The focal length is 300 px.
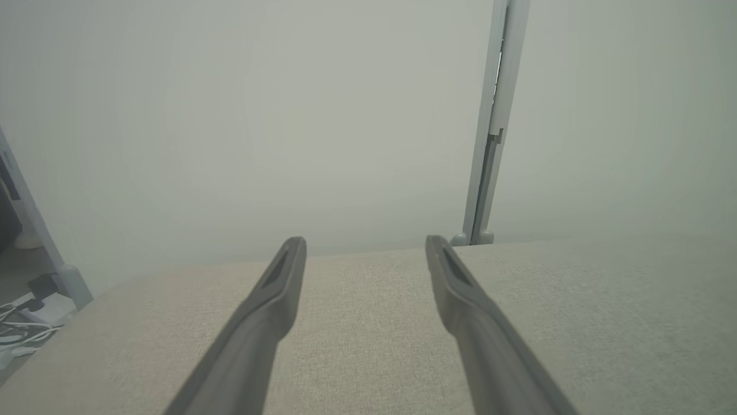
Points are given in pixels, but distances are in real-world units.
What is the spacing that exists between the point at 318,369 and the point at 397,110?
1.734 feet

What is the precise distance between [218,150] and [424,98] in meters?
0.441

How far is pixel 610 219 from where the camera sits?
0.808 metres

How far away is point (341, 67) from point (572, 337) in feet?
1.880

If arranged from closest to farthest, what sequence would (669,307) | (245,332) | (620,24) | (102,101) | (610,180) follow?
(245,332)
(669,307)
(102,101)
(620,24)
(610,180)

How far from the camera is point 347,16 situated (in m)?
0.569

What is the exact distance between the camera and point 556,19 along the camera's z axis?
0.611 m

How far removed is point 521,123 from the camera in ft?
2.260

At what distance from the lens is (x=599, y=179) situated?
0.757 meters

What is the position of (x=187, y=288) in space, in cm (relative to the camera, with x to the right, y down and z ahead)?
(-24.0, 10.7, 39.0)

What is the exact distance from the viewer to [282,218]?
2.276 feet

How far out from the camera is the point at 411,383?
0.806ft

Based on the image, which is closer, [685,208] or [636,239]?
[636,239]

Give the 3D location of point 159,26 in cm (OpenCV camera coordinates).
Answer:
(-36.7, -32.0, 52.8)

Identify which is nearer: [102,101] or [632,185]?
[102,101]

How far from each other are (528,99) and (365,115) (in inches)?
14.47

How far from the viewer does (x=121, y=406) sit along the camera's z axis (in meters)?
0.235

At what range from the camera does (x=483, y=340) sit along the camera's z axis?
0.067m

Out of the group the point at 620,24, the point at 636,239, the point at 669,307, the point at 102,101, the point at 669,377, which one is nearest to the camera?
the point at 669,377

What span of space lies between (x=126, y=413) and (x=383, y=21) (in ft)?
2.196

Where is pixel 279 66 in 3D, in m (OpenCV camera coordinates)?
(-0.169, -0.270, 0.583)

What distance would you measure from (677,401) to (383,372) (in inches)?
9.73

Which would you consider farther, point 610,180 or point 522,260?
point 610,180
